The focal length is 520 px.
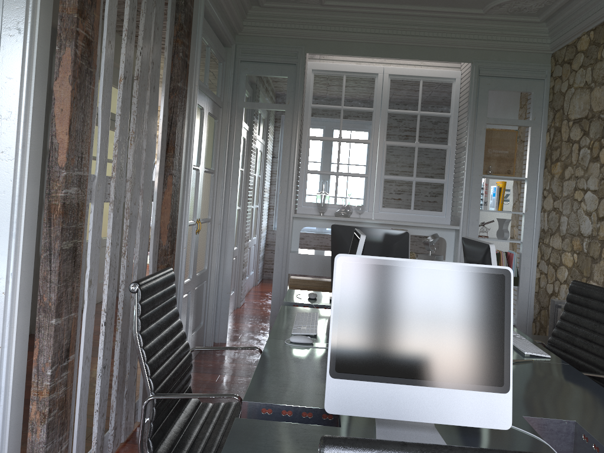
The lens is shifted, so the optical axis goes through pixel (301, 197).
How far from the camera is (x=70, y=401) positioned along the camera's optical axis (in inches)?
78.7

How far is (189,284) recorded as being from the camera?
387 centimetres

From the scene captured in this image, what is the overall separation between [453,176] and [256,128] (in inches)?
102

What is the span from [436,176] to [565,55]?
148 cm

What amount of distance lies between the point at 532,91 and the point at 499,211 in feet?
3.59

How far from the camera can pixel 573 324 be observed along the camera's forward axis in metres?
2.74

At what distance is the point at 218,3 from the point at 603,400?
137 inches

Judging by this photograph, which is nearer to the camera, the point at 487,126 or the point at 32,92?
the point at 32,92

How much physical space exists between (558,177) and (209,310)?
124 inches

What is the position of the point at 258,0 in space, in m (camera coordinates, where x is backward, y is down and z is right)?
(-4.39, -1.65, -0.36)

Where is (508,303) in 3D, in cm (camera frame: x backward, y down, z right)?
(-139, 28, 55)

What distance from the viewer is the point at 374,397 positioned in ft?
4.47

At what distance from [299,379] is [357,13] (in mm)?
3544

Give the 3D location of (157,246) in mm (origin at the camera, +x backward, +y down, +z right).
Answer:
(-3054, 286, -847)

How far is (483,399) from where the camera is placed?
135 centimetres

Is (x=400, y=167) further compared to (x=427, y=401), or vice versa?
(x=400, y=167)

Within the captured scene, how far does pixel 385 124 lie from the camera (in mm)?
5006

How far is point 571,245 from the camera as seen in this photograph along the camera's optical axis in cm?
398

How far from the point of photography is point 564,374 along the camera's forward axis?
2092 millimetres

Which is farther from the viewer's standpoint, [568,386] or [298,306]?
[298,306]

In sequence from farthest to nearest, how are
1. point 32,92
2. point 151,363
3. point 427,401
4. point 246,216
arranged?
point 246,216 → point 32,92 → point 151,363 → point 427,401

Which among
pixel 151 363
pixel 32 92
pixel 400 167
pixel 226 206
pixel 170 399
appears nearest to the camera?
pixel 151 363

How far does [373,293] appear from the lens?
1.41m
